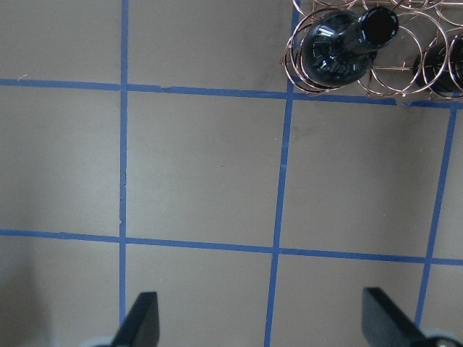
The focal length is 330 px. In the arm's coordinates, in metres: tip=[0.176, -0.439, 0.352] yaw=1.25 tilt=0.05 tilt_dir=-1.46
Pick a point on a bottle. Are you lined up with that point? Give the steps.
Bottle: pixel (340, 45)
Going straight down, the gripper lands at: (253, 184)
Error right in the image ≈ 0.073 m
Error up in the image ≈ 0.152 m
Image right, in the arm's axes = (cos(yaw), sin(yaw)) = (cos(1.25), sin(1.25)) = (0.315, 0.949)
Image up, in the arm's axes = (-sin(yaw), cos(yaw)) = (-0.949, 0.315)
Move = error right × image right + error up × image up = 0.073 × (0.315, 0.949) + 0.152 × (-0.949, 0.315) = (-0.121, 0.117) m
Goal = tip + move = (0.176, -0.439) + (-0.121, 0.117) = (0.055, -0.322) m
Length of the move = √((-0.121)² + 0.117²) = 0.168 m
Lined up (within 0.02 m)? 0.168 ≥ 0.02, so no
